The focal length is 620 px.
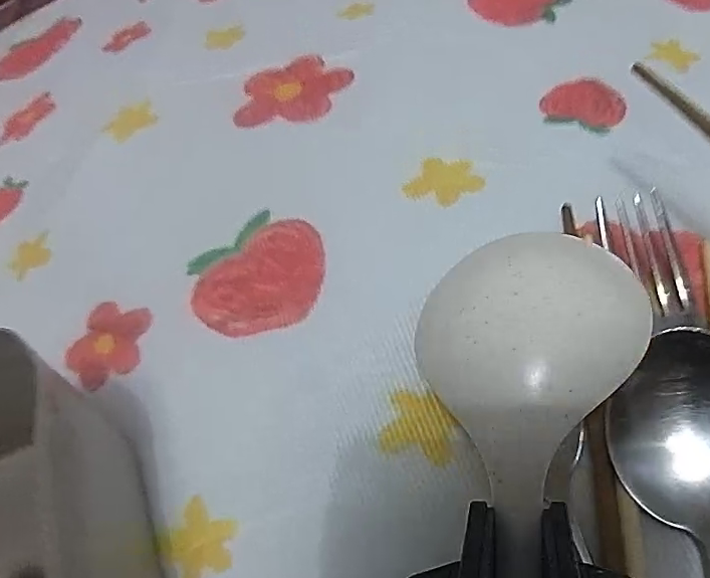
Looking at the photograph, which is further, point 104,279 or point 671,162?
point 104,279

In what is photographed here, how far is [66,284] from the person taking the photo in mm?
233

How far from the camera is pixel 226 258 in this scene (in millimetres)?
219

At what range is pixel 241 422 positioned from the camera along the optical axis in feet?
0.584

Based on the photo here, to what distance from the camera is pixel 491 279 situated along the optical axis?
12.9 cm

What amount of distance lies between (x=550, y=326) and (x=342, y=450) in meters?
0.073

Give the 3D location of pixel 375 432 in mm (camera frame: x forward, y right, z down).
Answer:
(166, 5, 39)

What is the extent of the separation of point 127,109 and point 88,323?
138 mm

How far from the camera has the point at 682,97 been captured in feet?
0.735

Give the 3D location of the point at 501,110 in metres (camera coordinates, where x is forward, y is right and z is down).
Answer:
(0.239, 0.056, -0.073)

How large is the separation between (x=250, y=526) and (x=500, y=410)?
8.3 cm

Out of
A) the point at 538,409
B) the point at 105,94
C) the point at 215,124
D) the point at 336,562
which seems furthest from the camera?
the point at 105,94

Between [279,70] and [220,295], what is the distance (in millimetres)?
134

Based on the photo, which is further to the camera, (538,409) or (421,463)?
(421,463)

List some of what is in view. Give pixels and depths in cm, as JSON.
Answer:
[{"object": "fork", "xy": [647, 248], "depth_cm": 18.4}, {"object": "steel spoon", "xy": [689, 429], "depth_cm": 12.5}, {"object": "white ladle", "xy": [533, 329], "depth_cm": 11.9}]

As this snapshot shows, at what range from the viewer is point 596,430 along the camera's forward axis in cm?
14.8

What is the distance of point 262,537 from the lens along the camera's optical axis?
0.156 m

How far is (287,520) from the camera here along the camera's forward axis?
157 millimetres
